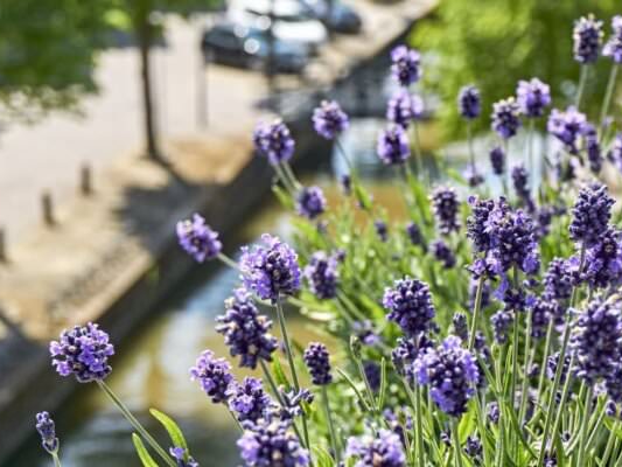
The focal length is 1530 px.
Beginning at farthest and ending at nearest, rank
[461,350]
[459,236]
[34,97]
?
[34,97] > [459,236] > [461,350]

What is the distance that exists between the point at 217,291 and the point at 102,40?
16.9ft

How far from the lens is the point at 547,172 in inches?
569

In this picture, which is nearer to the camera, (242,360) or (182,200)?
(242,360)

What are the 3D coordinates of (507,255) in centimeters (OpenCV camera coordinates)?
(91, 10, 711)

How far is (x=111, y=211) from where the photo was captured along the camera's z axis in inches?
1115

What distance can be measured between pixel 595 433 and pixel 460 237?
5.35 m

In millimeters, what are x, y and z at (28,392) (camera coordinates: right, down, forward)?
(-3861, 2178, 20895)

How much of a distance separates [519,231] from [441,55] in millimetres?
23732

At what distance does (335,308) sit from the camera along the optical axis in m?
13.0

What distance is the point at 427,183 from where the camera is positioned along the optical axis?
44.9ft

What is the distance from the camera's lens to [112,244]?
2661 centimetres

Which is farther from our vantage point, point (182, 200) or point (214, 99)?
point (214, 99)

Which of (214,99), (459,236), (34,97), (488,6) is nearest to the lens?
(459,236)

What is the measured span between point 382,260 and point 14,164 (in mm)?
20423

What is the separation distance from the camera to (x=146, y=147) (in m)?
32.0

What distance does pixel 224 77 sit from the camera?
132ft

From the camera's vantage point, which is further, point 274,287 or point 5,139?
point 5,139

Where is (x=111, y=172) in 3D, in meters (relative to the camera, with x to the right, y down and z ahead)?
(-4.02, -1.23, 30.79)

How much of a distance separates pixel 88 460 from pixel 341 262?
30.9ft

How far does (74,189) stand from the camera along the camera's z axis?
30.0 m

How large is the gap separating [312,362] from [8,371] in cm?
1388

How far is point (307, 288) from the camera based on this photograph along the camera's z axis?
44.1ft
